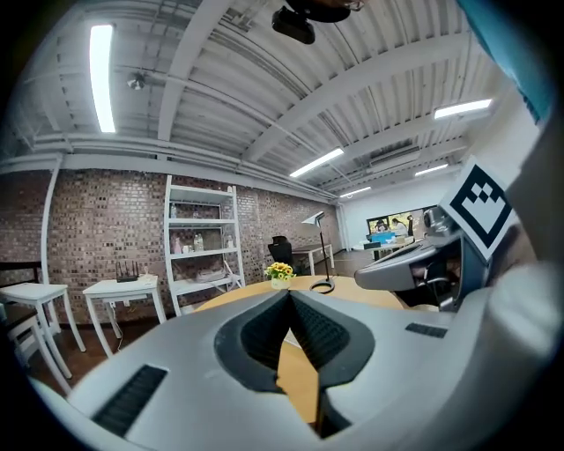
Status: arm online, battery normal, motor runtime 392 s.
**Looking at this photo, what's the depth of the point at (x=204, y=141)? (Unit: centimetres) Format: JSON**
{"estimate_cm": 209}

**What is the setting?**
An indoor workspace with exposed ceiling beams and bright strip lights.

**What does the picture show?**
A wide-angle gripper view of a room with a wooden table holding yellow flowers and a lamp, a white shelf, small white tables and a brick wall.

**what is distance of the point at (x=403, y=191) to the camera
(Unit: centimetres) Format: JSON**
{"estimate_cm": 460}

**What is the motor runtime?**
392 s

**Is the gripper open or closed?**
Partly open

